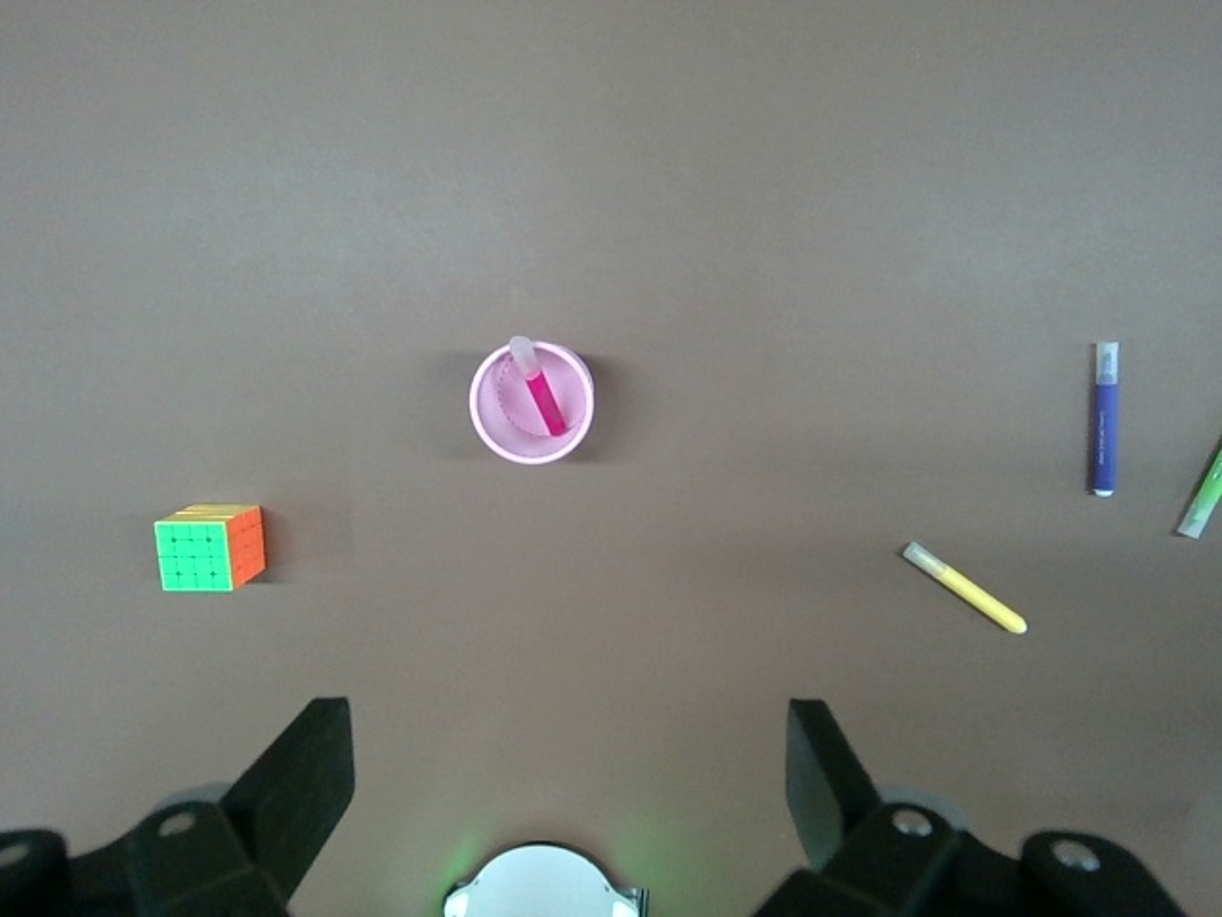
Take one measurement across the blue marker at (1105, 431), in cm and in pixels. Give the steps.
Real span ≈ 13.0 cm
Endpoints: (1103, 495), (1108, 343)
Span in pixels = √((1108 − 1103)² + (495 − 343)²) = 152 px
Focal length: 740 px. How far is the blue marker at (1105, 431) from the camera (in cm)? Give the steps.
Distance = focal length × real span ÷ span in pixels = 740 × 13.0 ÷ 152 = 63.3 cm
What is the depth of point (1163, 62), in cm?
57.6
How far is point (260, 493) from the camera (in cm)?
65.2
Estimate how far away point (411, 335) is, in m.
0.624
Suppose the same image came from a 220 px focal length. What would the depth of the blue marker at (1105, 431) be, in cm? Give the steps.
Distance = focal length × real span ÷ span in pixels = 220 × 13.0 ÷ 152 = 18.8 cm
